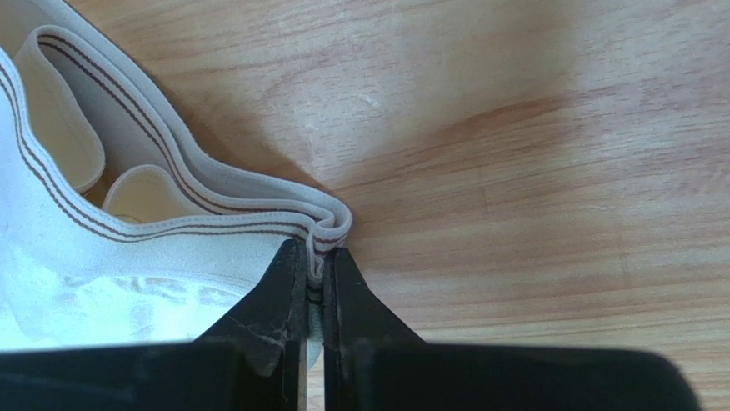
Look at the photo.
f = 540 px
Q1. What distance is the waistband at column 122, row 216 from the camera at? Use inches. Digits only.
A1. 5.1

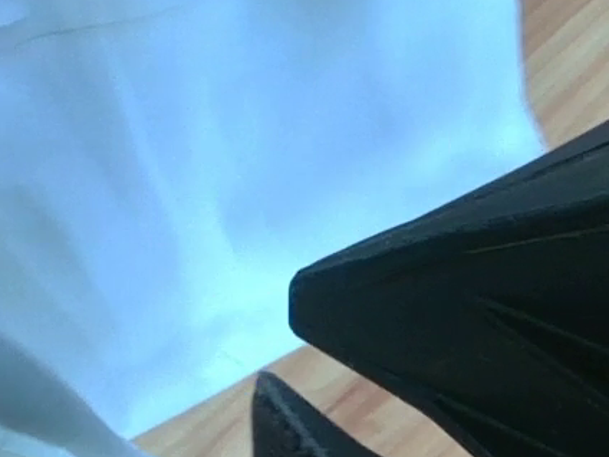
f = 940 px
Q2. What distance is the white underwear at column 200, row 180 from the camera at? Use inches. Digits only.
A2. 7.1

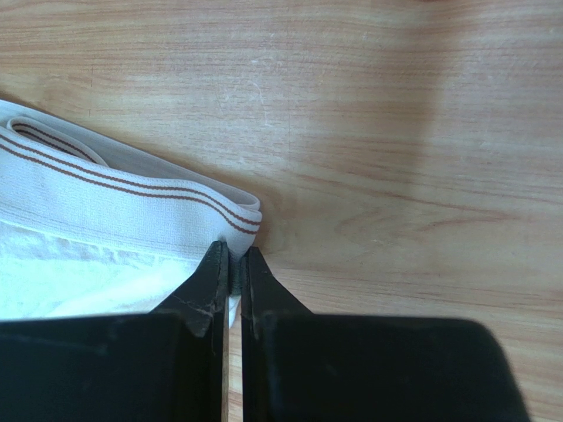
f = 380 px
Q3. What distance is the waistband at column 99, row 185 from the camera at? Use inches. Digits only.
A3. 5.7

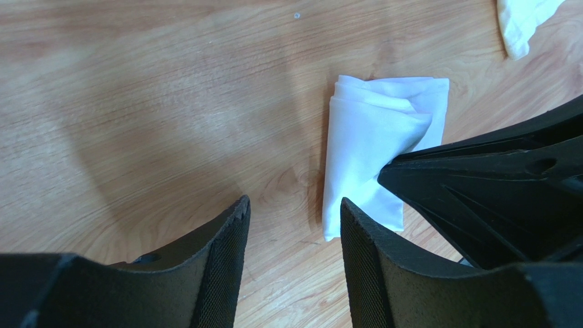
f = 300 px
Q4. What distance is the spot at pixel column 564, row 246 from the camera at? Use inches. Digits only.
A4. 4.4

